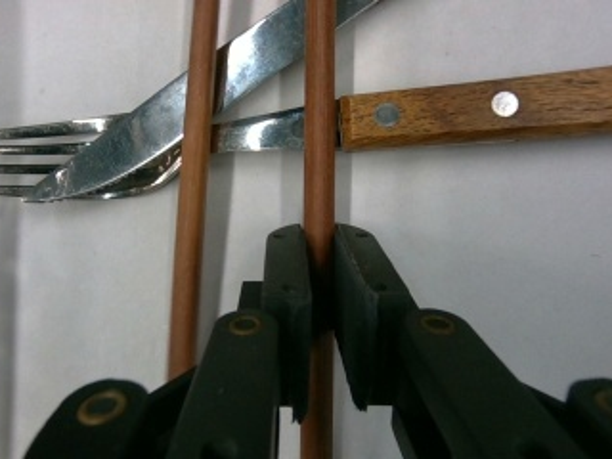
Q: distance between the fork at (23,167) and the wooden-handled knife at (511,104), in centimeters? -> approx 13.1 centimeters
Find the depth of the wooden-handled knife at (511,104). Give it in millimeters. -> Around 97 millimeters.
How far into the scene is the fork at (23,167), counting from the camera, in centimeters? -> It's 11.6 centimeters away.
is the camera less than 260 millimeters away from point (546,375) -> Yes
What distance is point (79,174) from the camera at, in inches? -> It's roughly 4.3 inches from the lens.
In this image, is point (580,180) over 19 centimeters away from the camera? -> No
